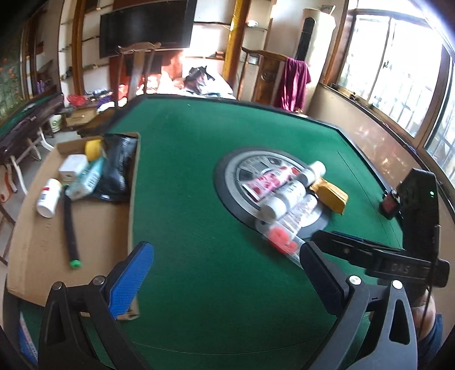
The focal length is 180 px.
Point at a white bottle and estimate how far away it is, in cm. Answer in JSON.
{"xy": [293, 191], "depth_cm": 24.4}
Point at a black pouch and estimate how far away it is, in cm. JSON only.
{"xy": [113, 188], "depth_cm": 20.6}
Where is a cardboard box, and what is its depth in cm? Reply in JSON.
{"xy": [100, 222], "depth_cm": 18.6}
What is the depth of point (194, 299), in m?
0.159
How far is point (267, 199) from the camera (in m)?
0.268
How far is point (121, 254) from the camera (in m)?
0.170
